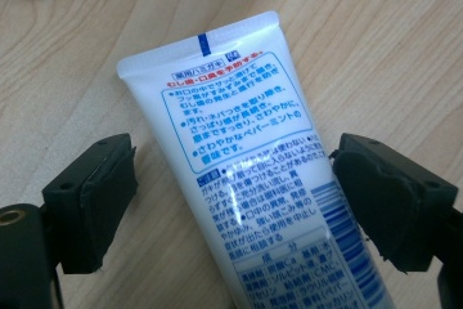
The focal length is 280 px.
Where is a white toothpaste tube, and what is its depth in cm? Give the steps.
Location: (214, 84)
Edge pixels: (191, 209), (325, 156)
Size in the image = √((325 − 191)² + (209 − 156)²) = 144 px
True size ≈ 4.3 cm
Distance from the camera = focal length × true size ÷ size in the image = 280 × 4.3 ÷ 144 = 8.4 cm
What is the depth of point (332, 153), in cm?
10.5
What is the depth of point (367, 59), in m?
0.112
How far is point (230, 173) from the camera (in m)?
0.079
